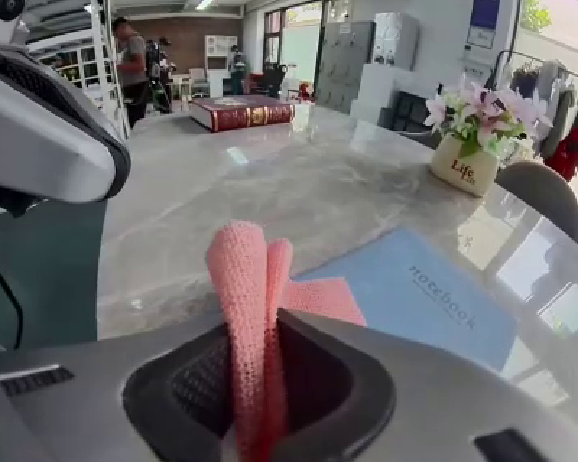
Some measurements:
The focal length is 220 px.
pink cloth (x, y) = (249, 311)
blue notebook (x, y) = (415, 293)
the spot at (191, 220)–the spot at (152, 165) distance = 0.159m
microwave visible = 0
